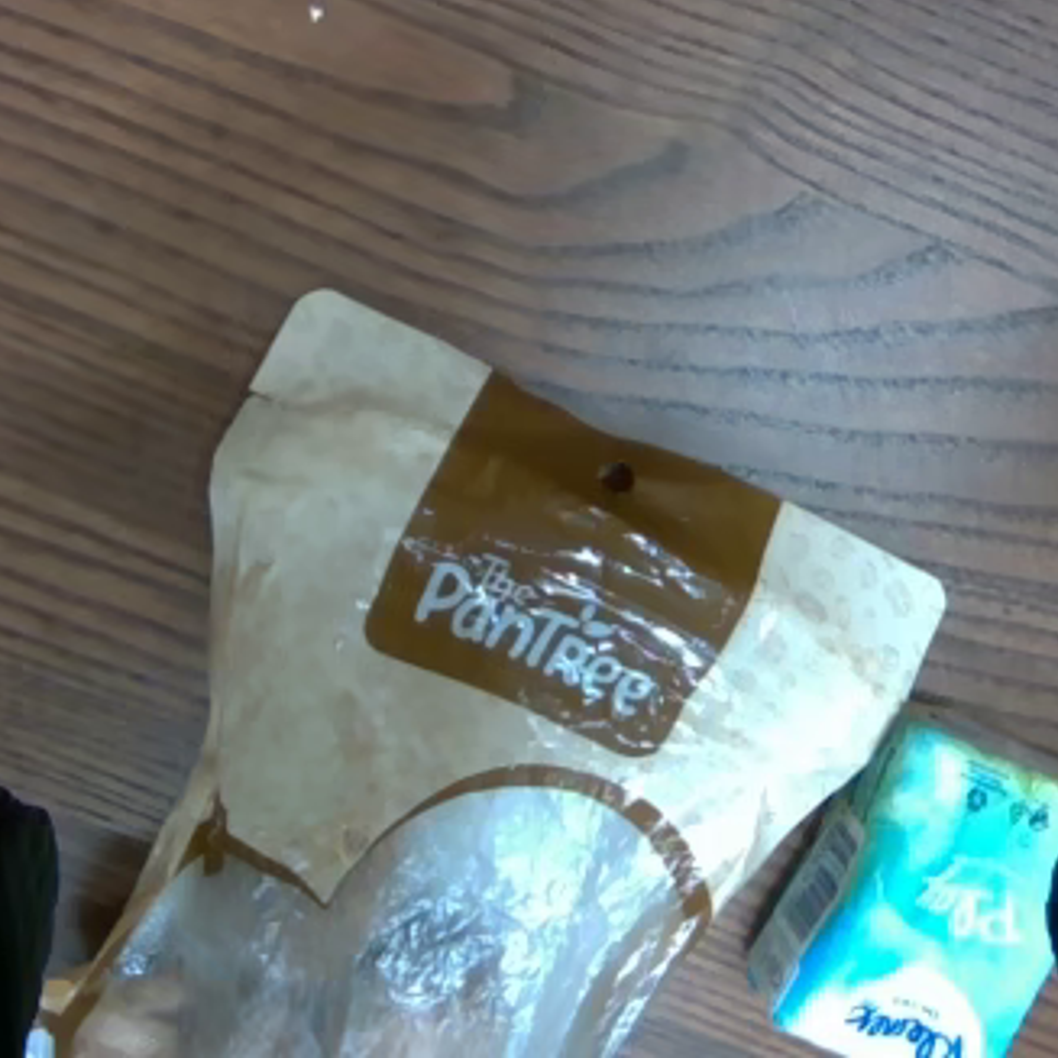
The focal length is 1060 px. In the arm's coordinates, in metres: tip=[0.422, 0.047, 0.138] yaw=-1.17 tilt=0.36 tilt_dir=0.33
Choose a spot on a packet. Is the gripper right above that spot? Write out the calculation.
Packet: at (564, 655)
Spot straight below the gripper: (522, 585)
Offset right in the image ≈ 0.009 m
Offset up in the image ≈ -0.016 m
Image right, in the arm's axes = (cos(yaw), sin(yaw)) = (cos(-1.17), sin(-1.17)) = (0.390, -0.921)
Image up, in the arm's axes = (-sin(yaw), cos(yaw)) = (0.921, 0.390)
Move = offset right · image right + offset up · image up = 0.009 · (0.390, -0.921) + (-0.016) · (0.921, 0.390) = (-0.011, -0.015) m
Target = tip + move = (0.422, 0.047) + (-0.011, -0.015) = (0.411, 0.032) m
Length of the move = √((-0.011)² + (-0.015)²) = 0.019 m
Lined up (within 0.02 m)? 0.019 < 0.02, so yes
